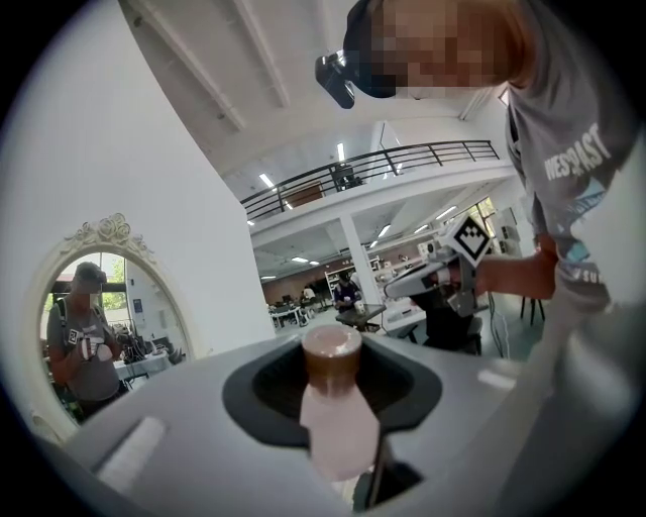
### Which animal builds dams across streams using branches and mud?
Beavers build dams across streams using branches and mud.

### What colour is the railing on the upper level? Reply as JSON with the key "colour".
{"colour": "black"}

### How far away from the viewer does the point at (221, 130) sit (metres)? Roughly is fine. Leave out the unit.
2.5

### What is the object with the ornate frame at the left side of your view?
It is an oval mirror.

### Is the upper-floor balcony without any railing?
No, a railing runs along the balcony.

### Say the depth of the point at (198, 328). Measure in metres. Roughly is fine. Leave out the unit.
0.5

### Between the spot at (331, 353) and the point at (409, 148), which is further from where the shot was taken?
point at (409, 148)

### How far off is the point at (370, 282) from the spot at (331, 353) (metres)? Roughly is fine. Leave out the unit.
3.0

